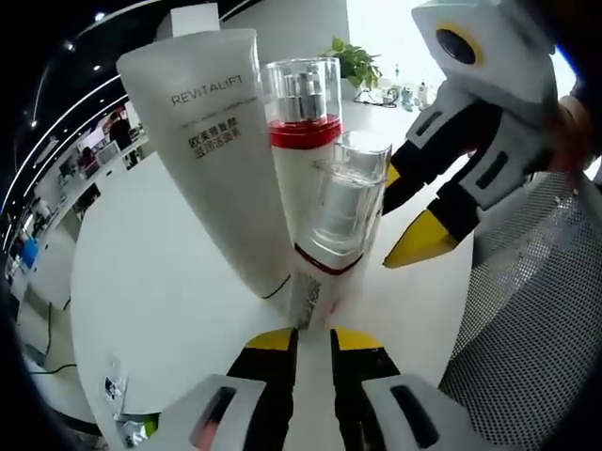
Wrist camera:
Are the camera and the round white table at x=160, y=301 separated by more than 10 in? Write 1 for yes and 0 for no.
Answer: 0
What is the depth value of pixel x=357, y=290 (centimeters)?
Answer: Around 17 cm
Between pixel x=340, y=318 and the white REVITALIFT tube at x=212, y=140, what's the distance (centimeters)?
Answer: Around 15 cm
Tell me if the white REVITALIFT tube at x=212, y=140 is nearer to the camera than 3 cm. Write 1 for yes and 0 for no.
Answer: 0
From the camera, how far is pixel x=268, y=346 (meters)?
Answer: Around 0.08 m
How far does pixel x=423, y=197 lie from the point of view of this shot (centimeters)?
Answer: Around 25 cm
